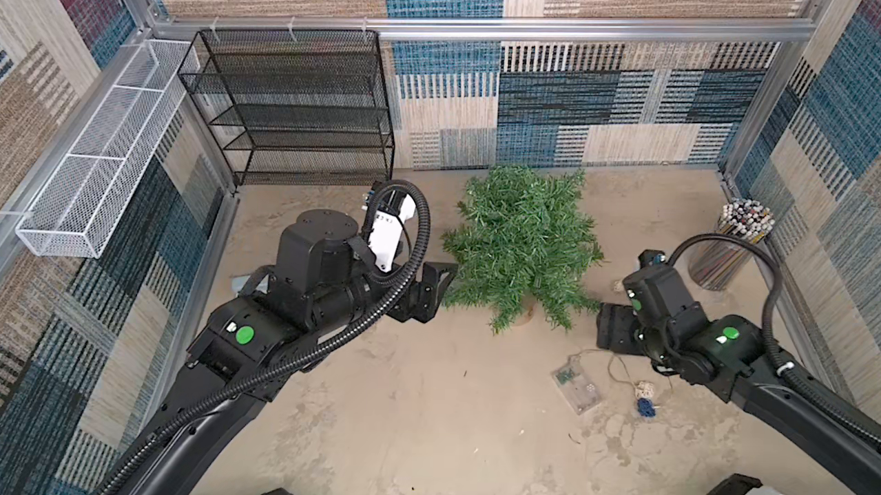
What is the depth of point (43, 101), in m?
0.720
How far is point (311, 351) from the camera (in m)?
0.473
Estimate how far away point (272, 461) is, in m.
0.835
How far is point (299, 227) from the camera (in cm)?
46.9
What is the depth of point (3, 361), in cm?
65.2
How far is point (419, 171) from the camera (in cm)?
127.3
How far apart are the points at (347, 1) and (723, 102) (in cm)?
81.4
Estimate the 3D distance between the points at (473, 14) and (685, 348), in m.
0.693
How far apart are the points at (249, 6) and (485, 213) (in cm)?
59.5
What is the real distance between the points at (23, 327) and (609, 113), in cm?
109.1
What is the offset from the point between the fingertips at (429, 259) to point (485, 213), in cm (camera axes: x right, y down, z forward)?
7.4, -6.0, 7.6
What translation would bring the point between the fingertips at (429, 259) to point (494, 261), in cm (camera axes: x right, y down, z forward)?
8.9, 0.9, 9.2
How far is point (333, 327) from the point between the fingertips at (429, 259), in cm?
18.3
